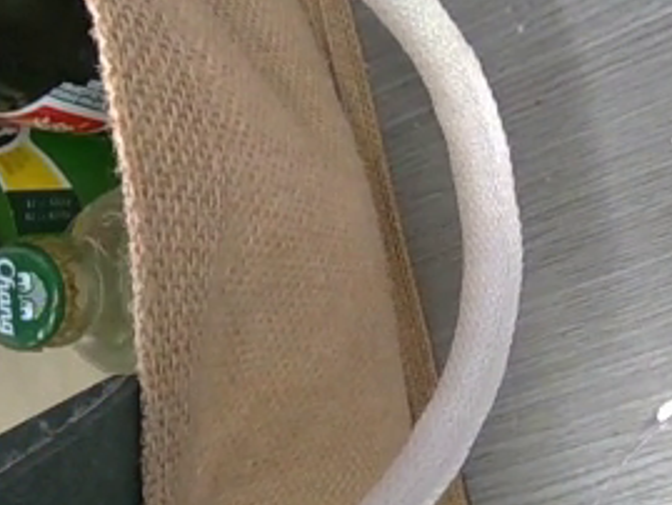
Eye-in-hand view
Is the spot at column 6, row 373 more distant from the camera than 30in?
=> no
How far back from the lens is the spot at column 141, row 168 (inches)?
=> Around 5.9in.
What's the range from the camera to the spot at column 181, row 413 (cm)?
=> 15.7cm from the camera.
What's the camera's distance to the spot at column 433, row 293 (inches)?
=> About 15.0in from the camera.
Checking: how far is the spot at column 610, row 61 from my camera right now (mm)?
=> Roughly 350mm from the viewpoint.
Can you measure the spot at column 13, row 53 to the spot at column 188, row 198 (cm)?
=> ~11.8cm
